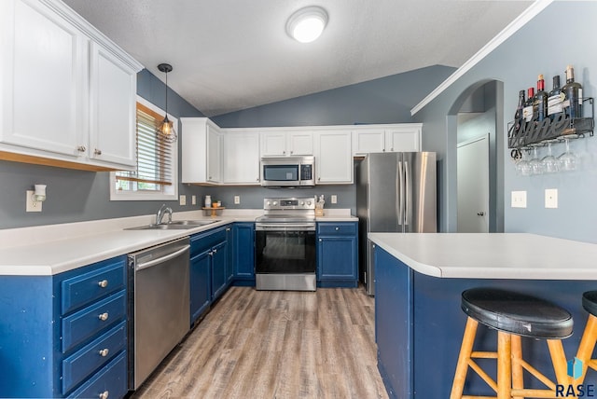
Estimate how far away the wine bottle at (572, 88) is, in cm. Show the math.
Opposite edges: (571, 65), (573, 118)
Actual size ≈ 28.0 cm
Size in the image = √((573 − 571)² + (118 − 65)²) = 53 px
Focal length ≈ 250 px
Depth = focal length × actual size / size in the image = 250 × 28.0 / 53 = 132.1 cm
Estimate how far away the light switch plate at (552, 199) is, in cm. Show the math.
Opposite edges: (551, 188), (551, 208)
Actual size ≈ 12.0 cm
Size in the image = 208 − 188 = 20 px
Depth = focal length × actual size / size in the image = 250 × 12.0 / 20 = 150.0 cm
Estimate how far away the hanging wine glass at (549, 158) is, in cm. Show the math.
Opposite edges: (546, 142), (551, 172)
Actual size ≈ 18.1 cm
Size in the image = √((551 − 546)² + (172 − 142)²) = 30 px
Depth = focal length × actual size / size in the image = 250 × 18.1 / 30 = 150.8 cm
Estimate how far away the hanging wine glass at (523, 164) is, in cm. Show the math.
Opposite edges: (522, 150), (525, 175)
Actual size ≈ 17.0 cm
Size in the image = √((525 − 522)² + (175 − 150)²) = 25 px
Depth = focal length × actual size / size in the image = 250 × 17.0 / 25 = 170.0 cm
